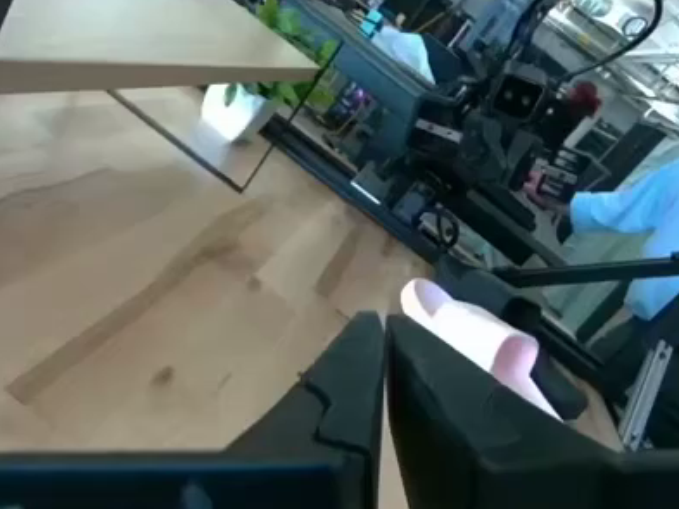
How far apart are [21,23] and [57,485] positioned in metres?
0.204

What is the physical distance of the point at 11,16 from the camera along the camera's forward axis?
190 millimetres

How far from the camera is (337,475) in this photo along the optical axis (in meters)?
0.034

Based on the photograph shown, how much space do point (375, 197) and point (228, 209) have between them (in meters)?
0.329

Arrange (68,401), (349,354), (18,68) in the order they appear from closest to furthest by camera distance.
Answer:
(349,354), (18,68), (68,401)

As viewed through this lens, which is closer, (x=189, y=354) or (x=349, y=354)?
(x=349, y=354)

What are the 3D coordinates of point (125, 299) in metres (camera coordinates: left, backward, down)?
(0.117, -0.305, 0.024)

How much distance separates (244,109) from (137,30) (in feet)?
1.233

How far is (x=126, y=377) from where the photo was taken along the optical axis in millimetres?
265

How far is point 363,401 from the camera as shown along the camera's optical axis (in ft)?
0.229

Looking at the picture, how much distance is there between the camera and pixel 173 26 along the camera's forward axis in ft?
1.017

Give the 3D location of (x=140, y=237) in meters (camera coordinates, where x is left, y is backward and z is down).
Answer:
(0.128, -0.358, -0.011)

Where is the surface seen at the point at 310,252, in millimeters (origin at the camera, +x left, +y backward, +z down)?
(26, -485, -2)

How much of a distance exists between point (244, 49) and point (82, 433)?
0.855 feet

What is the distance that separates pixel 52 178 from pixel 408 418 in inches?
13.13

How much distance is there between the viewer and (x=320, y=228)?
544 mm

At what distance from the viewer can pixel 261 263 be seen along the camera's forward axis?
42.2 cm

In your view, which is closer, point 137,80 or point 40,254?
point 137,80

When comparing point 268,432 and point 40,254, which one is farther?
point 40,254

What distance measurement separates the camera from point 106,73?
0.213 m

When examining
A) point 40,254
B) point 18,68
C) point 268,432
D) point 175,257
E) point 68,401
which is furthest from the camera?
point 175,257

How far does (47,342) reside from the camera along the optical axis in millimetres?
252

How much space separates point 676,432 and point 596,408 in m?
0.146
